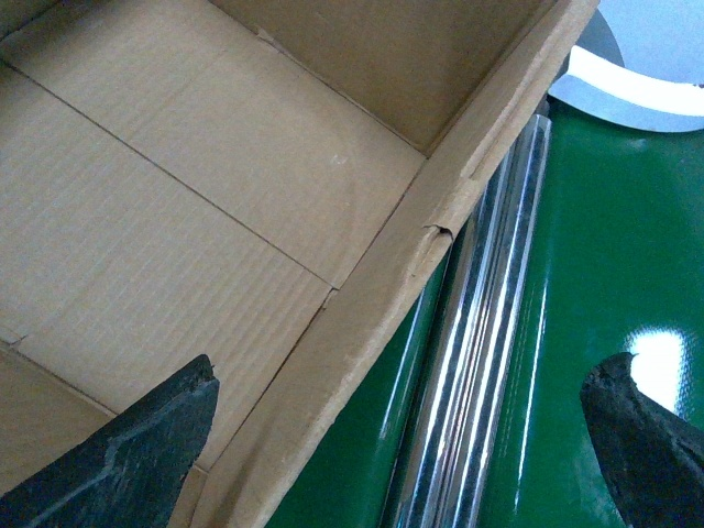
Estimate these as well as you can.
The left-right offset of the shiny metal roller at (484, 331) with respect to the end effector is 93 millimeters right.
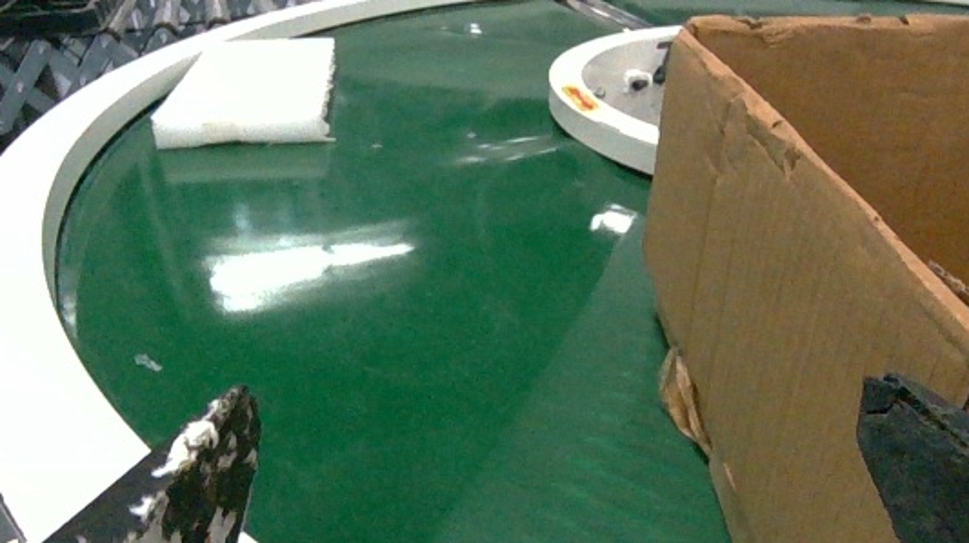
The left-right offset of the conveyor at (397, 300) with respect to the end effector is 85 millimeters left.
